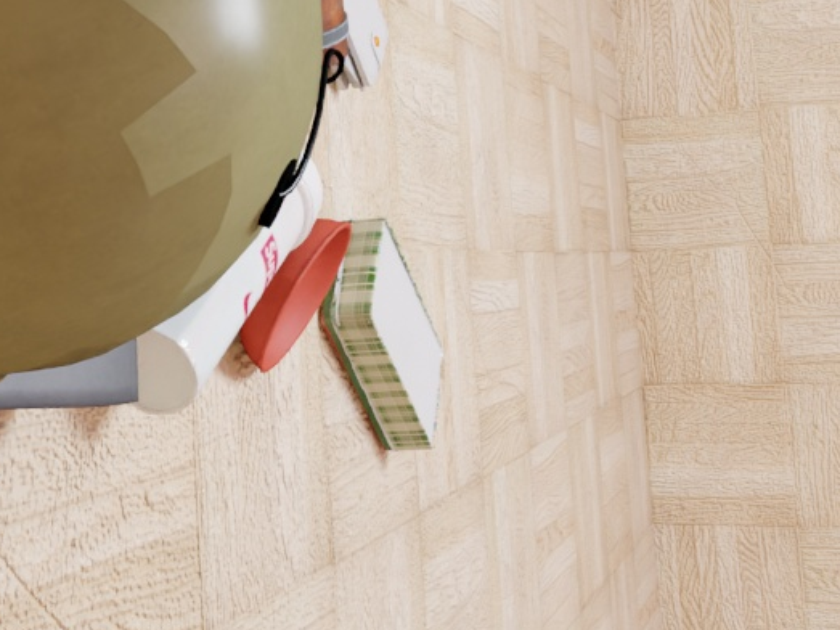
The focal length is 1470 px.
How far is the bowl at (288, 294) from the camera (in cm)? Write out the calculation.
Edges: (348, 221), (257, 368)
Physical size across the view ~ 12.2 cm
Size in the image = sqrt((348 - 257)**2 + (368 - 221)**2) = 173 px
Depth = focal length * physical size / size in the image = 1470 * 12.2 / 173 = 103.7 cm
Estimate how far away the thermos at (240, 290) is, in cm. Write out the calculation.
Edges: (309, 164), (138, 407)
Physical size across the view ~ 18.3 cm
Size in the image = sqrt((309 - 138)**2 + (407 - 164)**2) = 297 px
Depth = focal length * physical size / size in the image = 1470 * 18.3 / 297 = 90.6 cm
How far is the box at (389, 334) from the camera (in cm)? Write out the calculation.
Edges: (346, 248), (431, 442)
Physical size across the view ~ 18.4 cm
Size in the image = sqrt((431 - 346)**2 + (442 - 248)**2) = 212 px
Depth = focal length * physical size / size in the image = 1470 * 18.4 / 212 = 127.6 cm
